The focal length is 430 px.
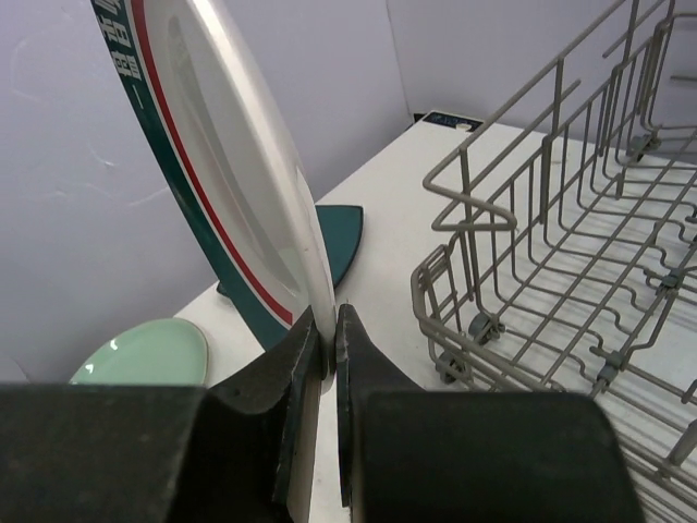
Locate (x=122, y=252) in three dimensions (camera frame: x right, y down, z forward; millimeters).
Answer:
(-292, -20, 546)

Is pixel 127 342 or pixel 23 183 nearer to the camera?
pixel 23 183

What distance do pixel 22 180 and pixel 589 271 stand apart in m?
0.610

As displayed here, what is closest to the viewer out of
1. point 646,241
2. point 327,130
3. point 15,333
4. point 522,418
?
point 522,418

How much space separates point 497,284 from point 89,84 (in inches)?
19.00

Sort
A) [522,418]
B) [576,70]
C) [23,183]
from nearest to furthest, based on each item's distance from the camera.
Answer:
[522,418] → [23,183] → [576,70]

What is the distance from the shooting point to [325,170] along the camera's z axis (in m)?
0.728

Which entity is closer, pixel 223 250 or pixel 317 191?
pixel 223 250

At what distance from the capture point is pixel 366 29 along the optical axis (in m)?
0.675

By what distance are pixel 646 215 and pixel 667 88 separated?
15.8 centimetres

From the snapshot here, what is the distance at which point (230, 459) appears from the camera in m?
0.048

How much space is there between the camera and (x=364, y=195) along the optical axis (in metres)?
0.663

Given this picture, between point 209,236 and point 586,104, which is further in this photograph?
point 586,104

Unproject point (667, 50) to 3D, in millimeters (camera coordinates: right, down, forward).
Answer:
(357, -244, 474)

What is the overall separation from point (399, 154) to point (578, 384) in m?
0.468

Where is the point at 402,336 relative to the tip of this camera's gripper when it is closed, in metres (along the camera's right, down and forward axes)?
(0.065, 0.058, 0.319)

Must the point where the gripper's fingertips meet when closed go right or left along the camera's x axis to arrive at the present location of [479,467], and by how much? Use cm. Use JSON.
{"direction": "right", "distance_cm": 1.6}

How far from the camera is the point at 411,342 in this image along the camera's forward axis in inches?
18.10

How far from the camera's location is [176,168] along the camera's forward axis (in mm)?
238

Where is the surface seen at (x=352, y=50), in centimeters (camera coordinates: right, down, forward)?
(0.5, -34.3, 67.1)

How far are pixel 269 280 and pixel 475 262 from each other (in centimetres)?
20.7

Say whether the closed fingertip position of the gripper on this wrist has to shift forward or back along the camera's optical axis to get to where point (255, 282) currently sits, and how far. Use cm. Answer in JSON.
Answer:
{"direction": "forward", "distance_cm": 7.8}

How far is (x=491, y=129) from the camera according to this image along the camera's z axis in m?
0.689

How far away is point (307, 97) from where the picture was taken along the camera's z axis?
0.648 m

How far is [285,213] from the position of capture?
0.369ft

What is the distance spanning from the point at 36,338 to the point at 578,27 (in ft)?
2.519

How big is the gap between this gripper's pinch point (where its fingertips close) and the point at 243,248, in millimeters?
98
